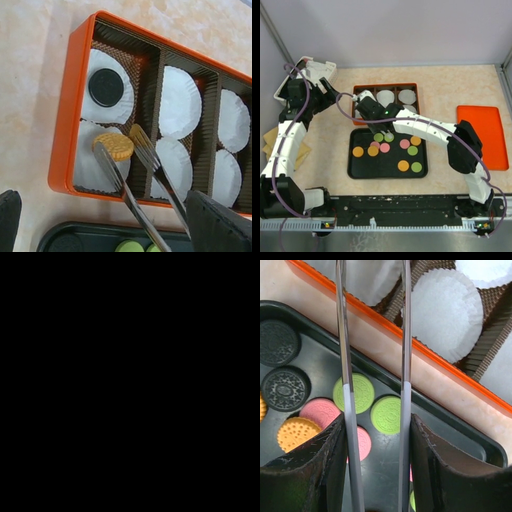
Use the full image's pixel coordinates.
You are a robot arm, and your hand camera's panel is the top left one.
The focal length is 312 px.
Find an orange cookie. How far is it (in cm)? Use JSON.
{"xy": [113, 146], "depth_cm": 37.2}
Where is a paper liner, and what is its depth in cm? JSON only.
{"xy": [90, 171], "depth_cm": 37.1}
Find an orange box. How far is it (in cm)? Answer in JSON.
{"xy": [65, 129], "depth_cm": 33.7}
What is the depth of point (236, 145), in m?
0.48
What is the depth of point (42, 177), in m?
0.35
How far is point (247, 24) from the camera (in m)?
0.54
